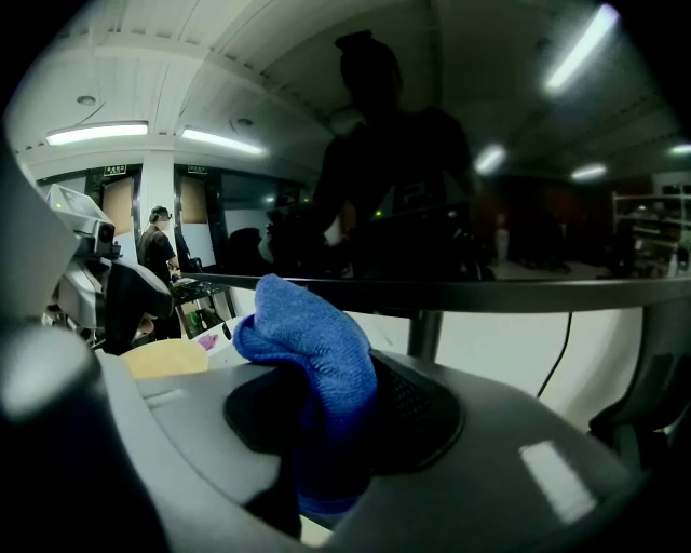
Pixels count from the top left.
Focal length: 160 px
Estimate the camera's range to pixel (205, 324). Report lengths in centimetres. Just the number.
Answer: 124.8
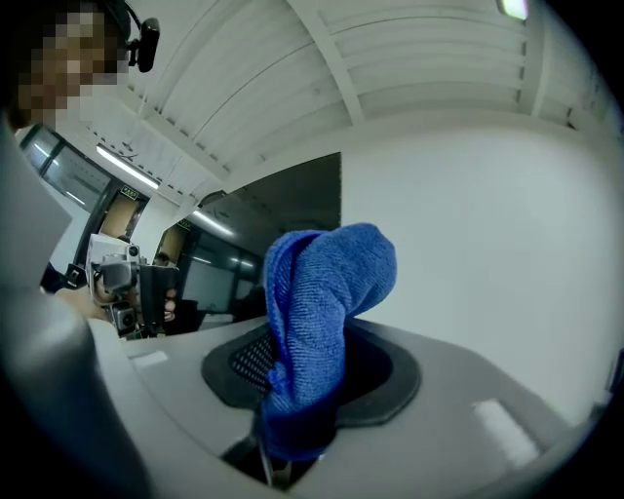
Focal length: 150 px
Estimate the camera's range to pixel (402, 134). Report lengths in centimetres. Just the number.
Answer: 77.0
